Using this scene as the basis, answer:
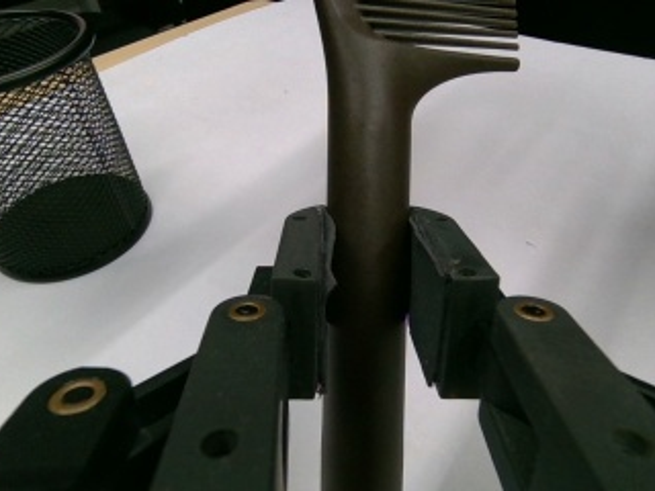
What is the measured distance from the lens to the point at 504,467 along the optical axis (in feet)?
0.224

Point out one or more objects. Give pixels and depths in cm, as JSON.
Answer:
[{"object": "handle", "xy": [369, 205], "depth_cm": 9.6}, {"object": "teeth", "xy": [441, 27], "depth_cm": 9.9}]

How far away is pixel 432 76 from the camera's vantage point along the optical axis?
9.8 centimetres

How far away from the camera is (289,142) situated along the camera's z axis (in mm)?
303

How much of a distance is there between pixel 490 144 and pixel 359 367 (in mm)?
242

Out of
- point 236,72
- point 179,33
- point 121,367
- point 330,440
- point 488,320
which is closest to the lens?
point 488,320

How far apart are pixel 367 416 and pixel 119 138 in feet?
0.629

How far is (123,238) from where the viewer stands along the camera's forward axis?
0.757 feet

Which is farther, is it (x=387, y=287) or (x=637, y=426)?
(x=387, y=287)

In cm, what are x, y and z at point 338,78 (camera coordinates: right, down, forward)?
(0.3, -3.7, 9.7)

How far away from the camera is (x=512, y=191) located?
0.258 m

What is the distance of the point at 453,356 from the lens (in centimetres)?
8.0

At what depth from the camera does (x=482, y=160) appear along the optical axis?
28.0cm

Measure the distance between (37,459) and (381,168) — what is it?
2.96 inches

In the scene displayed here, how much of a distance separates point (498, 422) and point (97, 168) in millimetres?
199

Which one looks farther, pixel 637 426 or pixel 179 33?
pixel 179 33

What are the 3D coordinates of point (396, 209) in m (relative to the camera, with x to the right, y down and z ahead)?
(0.015, -0.008, 0.097)

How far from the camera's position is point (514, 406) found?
0.223 feet
